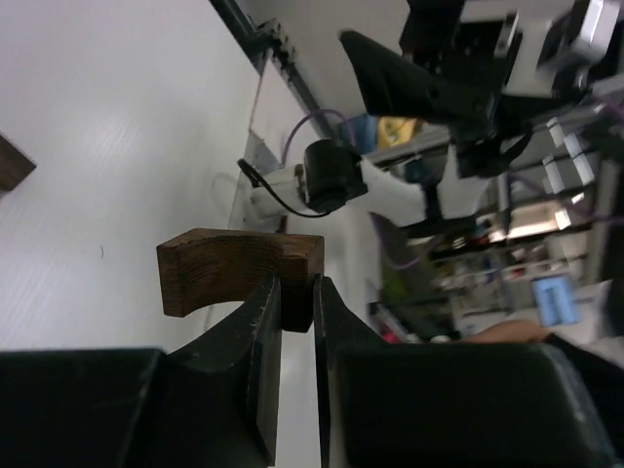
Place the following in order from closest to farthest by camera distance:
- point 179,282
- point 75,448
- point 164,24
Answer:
point 75,448
point 179,282
point 164,24

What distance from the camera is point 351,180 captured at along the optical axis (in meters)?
0.483

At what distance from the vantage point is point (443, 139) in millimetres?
783

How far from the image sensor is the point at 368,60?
28.9 cm

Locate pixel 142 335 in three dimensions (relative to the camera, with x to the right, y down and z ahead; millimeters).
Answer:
(-158, 93, 348)

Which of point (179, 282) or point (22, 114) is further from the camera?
point (22, 114)

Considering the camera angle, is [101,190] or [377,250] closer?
[101,190]

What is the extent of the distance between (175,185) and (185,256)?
0.307 m

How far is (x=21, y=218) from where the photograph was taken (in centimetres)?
27.5

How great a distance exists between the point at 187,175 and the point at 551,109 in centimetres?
37.2

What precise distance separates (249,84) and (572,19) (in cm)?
48.2

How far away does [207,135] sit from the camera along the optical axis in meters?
0.502

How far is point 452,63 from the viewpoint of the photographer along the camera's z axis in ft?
1.046

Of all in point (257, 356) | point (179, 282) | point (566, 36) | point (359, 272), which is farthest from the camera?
point (359, 272)

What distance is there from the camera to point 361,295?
90.5 cm

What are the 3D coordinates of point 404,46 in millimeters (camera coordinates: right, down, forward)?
(79, -169, 341)

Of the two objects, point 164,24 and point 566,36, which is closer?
point 566,36

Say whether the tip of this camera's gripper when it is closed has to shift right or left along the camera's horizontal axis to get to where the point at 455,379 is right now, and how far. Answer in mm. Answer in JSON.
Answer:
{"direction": "right", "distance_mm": 18}

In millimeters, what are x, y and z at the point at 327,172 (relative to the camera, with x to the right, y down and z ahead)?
(14, -78, 479)

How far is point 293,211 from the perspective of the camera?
0.517m

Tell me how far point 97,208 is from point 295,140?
1.517ft

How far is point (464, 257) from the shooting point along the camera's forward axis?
3.914 m

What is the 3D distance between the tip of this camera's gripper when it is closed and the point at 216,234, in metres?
0.040

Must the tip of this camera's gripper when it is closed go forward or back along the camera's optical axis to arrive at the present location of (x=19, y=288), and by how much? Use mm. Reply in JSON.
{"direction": "forward", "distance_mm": 115}

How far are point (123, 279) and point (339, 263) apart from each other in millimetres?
538

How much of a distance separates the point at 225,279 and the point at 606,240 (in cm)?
431.6

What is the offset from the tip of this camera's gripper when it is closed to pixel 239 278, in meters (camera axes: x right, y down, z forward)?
(-0.024, -0.001, 0.006)
